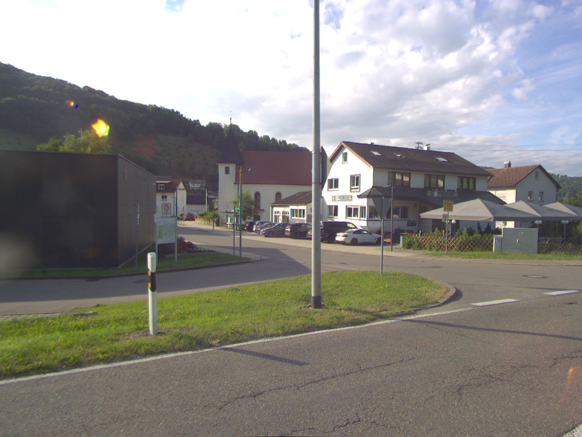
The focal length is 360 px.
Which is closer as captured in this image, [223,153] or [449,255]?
[449,255]

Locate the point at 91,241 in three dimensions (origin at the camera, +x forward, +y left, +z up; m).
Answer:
(18.27, 10.28, -1.15)

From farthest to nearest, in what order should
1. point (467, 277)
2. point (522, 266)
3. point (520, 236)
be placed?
1. point (520, 236)
2. point (522, 266)
3. point (467, 277)

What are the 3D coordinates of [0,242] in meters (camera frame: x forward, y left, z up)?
(17.33, 14.20, -1.13)

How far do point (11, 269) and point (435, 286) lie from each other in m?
17.5

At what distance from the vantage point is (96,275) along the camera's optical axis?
51.0 feet

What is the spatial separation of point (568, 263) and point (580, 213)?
60.5 ft

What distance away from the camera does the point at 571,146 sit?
37.6 meters

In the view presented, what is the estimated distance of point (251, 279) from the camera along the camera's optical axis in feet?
39.9

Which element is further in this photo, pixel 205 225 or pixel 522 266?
pixel 205 225

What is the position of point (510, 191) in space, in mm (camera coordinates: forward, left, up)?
(47452, -28836, 3386)

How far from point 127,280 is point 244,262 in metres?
5.57

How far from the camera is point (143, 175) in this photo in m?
26.7

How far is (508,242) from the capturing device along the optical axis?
895 inches

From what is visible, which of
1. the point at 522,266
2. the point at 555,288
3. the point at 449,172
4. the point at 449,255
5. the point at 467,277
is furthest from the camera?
the point at 449,172

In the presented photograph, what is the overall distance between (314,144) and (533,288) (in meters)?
7.10

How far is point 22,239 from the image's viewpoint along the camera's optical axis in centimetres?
1753

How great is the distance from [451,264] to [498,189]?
132 feet

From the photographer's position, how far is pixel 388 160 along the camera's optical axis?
120 ft

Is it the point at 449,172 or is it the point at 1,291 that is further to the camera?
the point at 449,172

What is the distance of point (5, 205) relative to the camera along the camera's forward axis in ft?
56.7

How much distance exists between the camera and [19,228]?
1746 centimetres

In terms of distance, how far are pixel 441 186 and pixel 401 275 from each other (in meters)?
28.7
